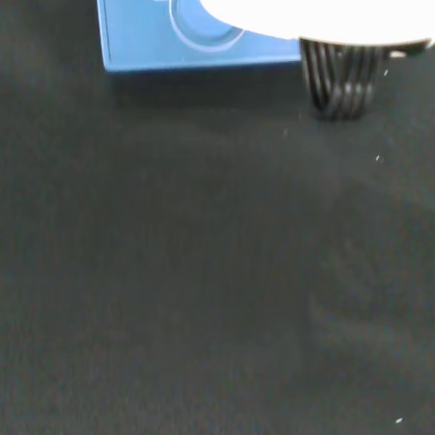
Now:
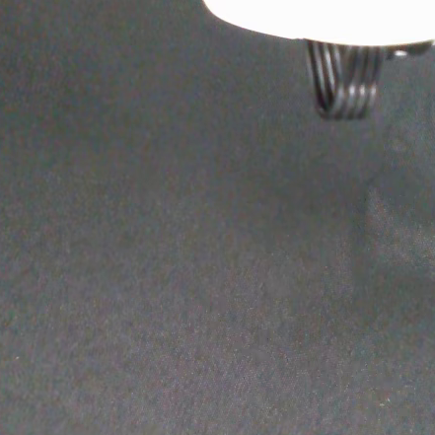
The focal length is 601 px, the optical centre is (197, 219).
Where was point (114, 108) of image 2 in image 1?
[133, 249]
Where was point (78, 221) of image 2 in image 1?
[109, 328]
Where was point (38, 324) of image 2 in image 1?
[81, 406]
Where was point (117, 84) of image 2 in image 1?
[135, 233]
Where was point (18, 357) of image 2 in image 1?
[66, 433]
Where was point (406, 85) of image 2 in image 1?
[325, 226]
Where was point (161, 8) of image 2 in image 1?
[162, 184]
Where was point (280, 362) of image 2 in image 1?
[257, 425]
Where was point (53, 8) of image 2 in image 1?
[91, 187]
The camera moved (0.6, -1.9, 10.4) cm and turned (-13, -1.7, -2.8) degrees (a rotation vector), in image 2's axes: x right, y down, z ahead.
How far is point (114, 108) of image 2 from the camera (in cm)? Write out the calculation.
Same point in image 1: (133, 249)
Lens distortion: small
Corrected for the turn = (133, 249) rotated by (13, 1.7, 2.8) degrees = (152, 109)
Shift in x = 152 - 114 = 38 px
Pixels from centre = 152 - 197 = -45 px
Depth = (focal length × move right - pixels from centre × move ahead) / shift = (601 × 0.6 - (-45) × 10.4) / 38 = (360.6 - (-468)) / 38 = 828.6 / 38 = 21.8 cm
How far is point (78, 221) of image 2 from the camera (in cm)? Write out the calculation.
Same point in image 1: (109, 328)
Lens distortion: small
Corrected for the turn = (109, 328) rotated by (13, 1.7, 2.8) degrees = (127, 186)
Shift in x = 127 - 78 = 49 px
Pixels from centre = 127 - 197 = -70 px
Depth = (focal length × move right - pixels from centre × move ahead) / shift = (601 × 0.6 - (-70) × 10.4) / 49 = (360.6 - (-728)) / 49 = 1088.6 / 49 = 22.2 cm
